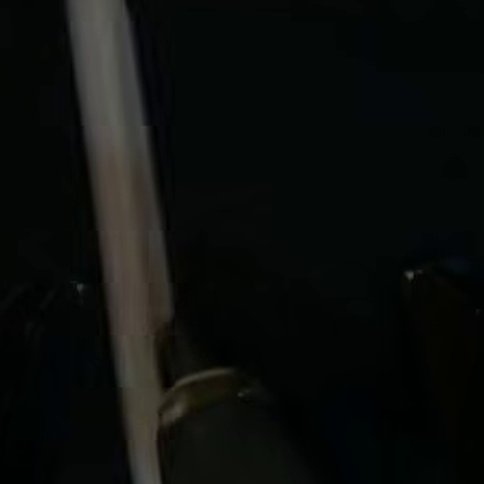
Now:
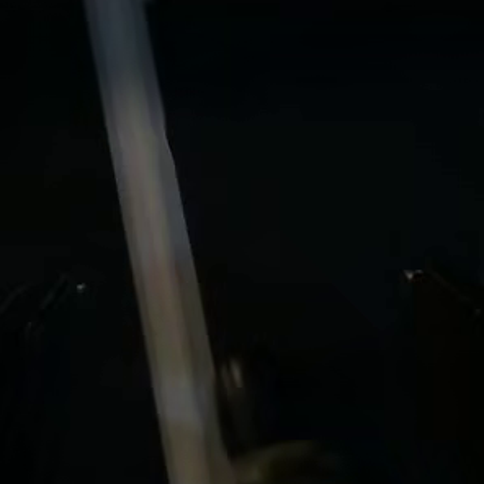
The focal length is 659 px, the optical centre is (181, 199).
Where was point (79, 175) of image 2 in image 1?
[33, 33]
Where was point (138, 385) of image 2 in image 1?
[81, 235]
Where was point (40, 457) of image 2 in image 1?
on the gripper
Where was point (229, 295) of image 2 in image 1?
[172, 153]
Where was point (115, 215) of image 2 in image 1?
[66, 72]
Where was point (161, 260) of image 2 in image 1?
[109, 119]
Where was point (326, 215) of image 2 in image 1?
[270, 80]
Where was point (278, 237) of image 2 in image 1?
[223, 100]
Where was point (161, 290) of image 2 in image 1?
[108, 148]
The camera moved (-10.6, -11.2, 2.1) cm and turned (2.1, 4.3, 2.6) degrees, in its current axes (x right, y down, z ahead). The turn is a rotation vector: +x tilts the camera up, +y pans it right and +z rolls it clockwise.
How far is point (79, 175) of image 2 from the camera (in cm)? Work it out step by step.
In image 1: (33, 33)
Lens distortion: small
Corrected for the turn = (33, 33) rotated by (-2.1, -4.3, -2.6) degrees = (-25, 63)
Shift in y = 63 - 175 = -112 px
Pixels from centre = 63 - 199 = -136 px
Depth = (focal length × move down - pixels from centre × move ahead) / shift = (659 × (-11.2) - (-136) × 2.1) / (-112) = (-7380.8 - (-285.6)) / (-112) = -7095.2 / (-112) = 63.4 cm
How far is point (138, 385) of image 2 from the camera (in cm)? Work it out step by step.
In image 1: (81, 235)
Lens distortion: small
Corrected for the turn = (81, 235) rotated by (-2.1, -4.3, -2.6) degrees = (32, 266)
Shift in y = 266 - 385 = -119 px
Pixels from centre = 266 - 199 = 67 px
Depth = (focal length × move down - pixels from centre × move ahead) / shift = (659 × (-11.2) - 67 × 2.1) / (-119) = (-7380.8 - 140.7) / (-119) = -7521.5 / (-119) = 63.2 cm
